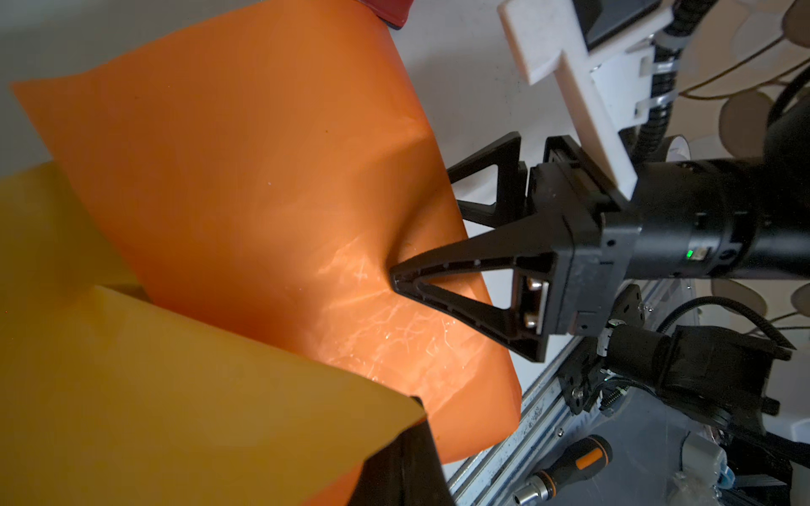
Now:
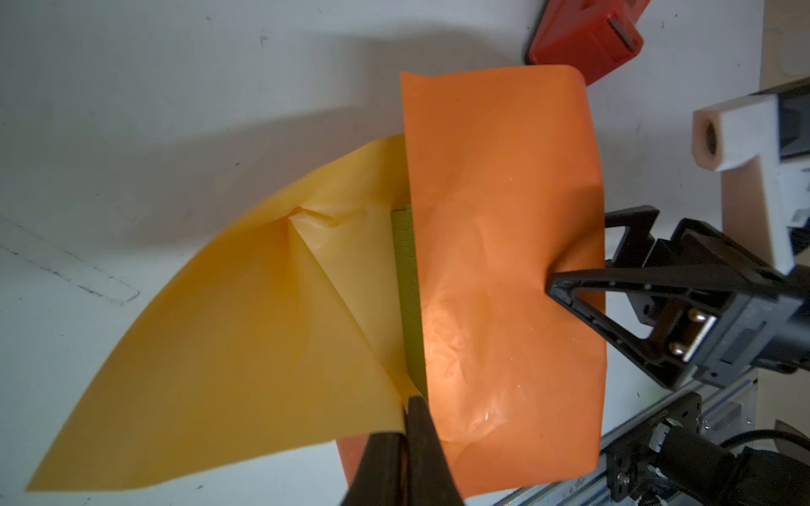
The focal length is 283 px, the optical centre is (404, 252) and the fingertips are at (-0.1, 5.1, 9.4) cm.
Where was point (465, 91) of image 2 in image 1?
[151, 76]
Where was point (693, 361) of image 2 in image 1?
[545, 331]
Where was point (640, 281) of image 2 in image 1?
[470, 257]
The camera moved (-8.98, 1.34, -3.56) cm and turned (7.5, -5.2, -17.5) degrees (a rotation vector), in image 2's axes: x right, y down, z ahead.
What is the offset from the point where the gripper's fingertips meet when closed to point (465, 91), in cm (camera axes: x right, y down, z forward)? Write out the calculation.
In image 1: (151, 76)
Lens distortion: small
Corrected for the turn = (151, 76) rotated by (-7.5, 5.2, 17.5) degrees = (260, 79)
Shift in x = 260 − 465 = -205 px
Pixels from centre = 260 − 404 = -144 px
Depth = (focal length × move right − pixels from centre × move ahead) ÷ shift = (283 × (-8.98) − (-144) × (-3.56)) ÷ (-205) = (-2541.34 − 512.64) ÷ (-205) = -3053.98 ÷ (-205) = 14.9 cm
Right of the camera ≈ 3.2 cm
Down from the camera ≈ -8.0 cm
Offset = (right, down, depth) − fingertips = (3.2, -8.0, 14.9) − (-0.1, 5.1, 9.4) = (3.3, -13.1, 5.5) cm
Would closing now pinch that exact spot? no
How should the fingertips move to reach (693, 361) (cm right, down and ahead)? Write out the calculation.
In image 1: (545, 331)
Lens distortion: small
Corrected for the turn = (545, 331) rotated by (-7.5, 5.2, 17.5) degrees = (548, 425)
Shift in x = 548 − 693 = -145 px
Pixels from centre = 548 − 404 = 144 px
Depth = (focal length × move right − pixels from centre × move ahead) ÷ shift = (283 × (-8.98) − 144 × (-3.56)) ÷ (-145) = (-2541.34 − (-512.64)) ÷ (-145) = -2028.7 ÷ (-145) = 14.0 cm
Right of the camera ≈ 14.4 cm
Down from the camera ≈ 5.1 cm
Offset = (right, down, depth) − fingertips = (14.4, 5.1, 14.0) − (-0.1, 5.1, 9.4) = (14.5, 0.0, 4.6) cm
Would closing now pinch that exact spot? no
